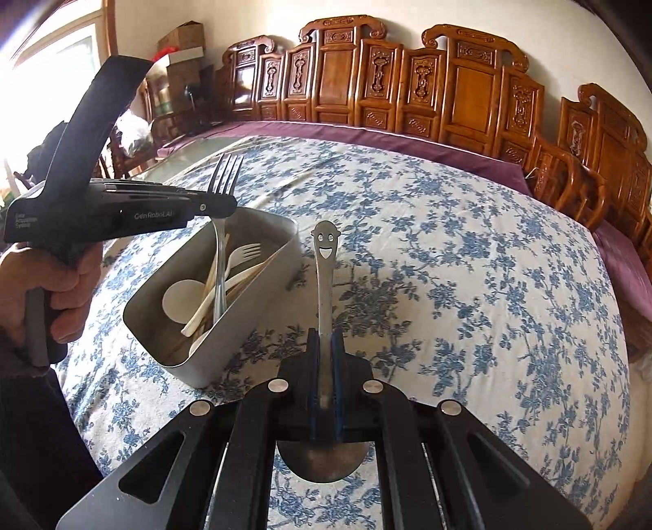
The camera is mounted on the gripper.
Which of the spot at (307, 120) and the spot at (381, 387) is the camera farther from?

spot at (307, 120)

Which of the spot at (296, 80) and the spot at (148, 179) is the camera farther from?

spot at (296, 80)

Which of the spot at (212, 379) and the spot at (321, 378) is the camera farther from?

spot at (212, 379)

